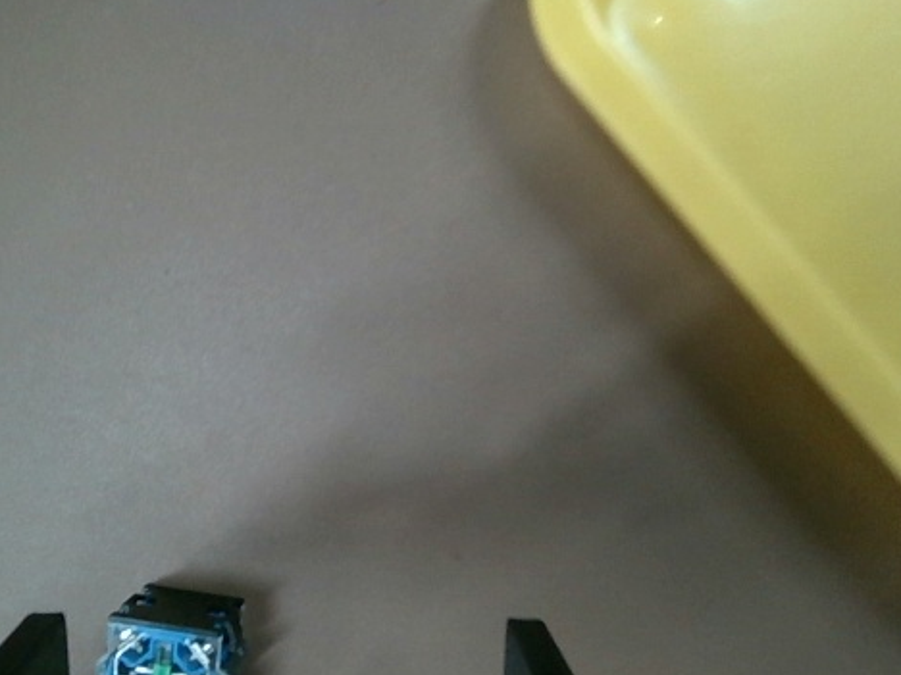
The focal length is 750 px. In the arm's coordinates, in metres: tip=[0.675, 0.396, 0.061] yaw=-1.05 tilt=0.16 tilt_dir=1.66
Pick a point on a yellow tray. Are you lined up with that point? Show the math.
Yellow tray: at (757, 43)
Where the gripper would land: (336, 547)
Gap right in the picture ≈ 0.119 m
Gap up in the picture ≈ 0.143 m
Picture right, in the arm's axes = (cos(yaw), sin(yaw)) = (cos(-1.05), sin(-1.05)) = (0.498, -0.867)
Picture up, in the arm's axes = (-sin(yaw), cos(yaw)) = (0.867, 0.498)
Move = gap right × picture right + gap up × picture up = 0.119 × (0.498, -0.867) + 0.143 × (0.867, 0.498) = (0.183, -0.032) m
Goal = tip + move = (0.675, 0.396) + (0.183, -0.032) = (0.858, 0.364) m
Length of the move = √(0.183² + (-0.032)²) = 0.186 m
Lined up (within 0.02 m)? 0.186 ≥ 0.02, so no
